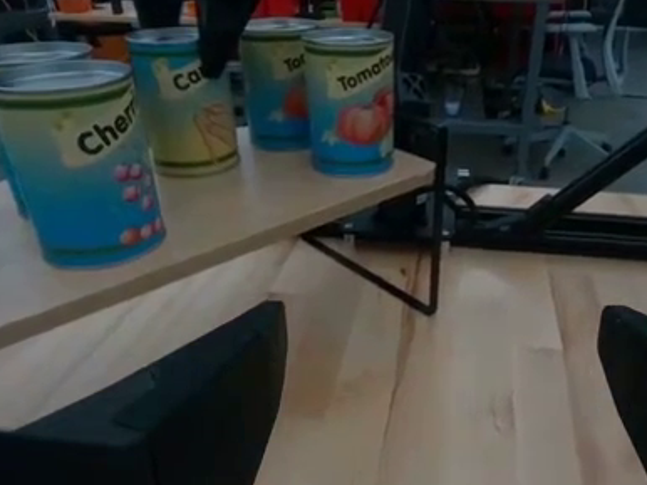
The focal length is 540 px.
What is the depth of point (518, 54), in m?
3.062
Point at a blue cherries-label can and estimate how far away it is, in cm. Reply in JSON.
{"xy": [69, 119], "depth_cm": 26.3}
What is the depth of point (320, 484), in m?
0.348
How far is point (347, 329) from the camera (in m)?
0.487
